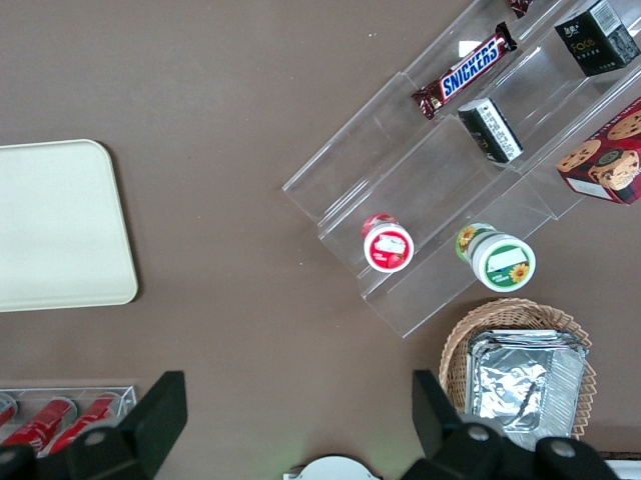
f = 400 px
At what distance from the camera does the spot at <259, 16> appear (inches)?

About 20.9 inches.

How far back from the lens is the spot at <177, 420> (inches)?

About 5.3 inches.

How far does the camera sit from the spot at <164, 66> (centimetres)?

About 55.0 centimetres.

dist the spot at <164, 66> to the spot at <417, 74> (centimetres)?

About 34.6 centimetres.

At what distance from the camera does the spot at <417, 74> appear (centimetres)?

About 54.3 centimetres.

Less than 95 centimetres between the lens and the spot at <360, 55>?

Yes.

